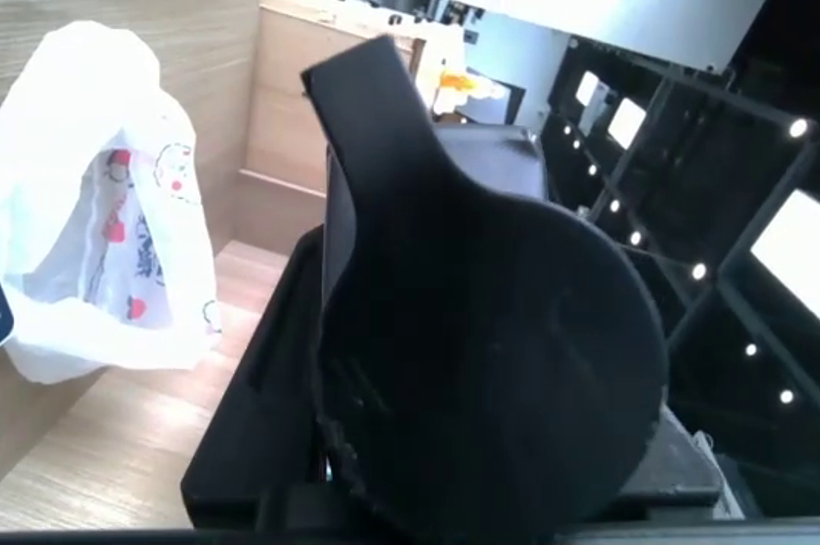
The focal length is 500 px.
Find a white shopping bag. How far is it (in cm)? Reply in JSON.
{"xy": [129, 299], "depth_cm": 55.6}
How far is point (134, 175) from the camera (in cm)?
50.7
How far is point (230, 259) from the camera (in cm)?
88.2
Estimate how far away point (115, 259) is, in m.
0.548
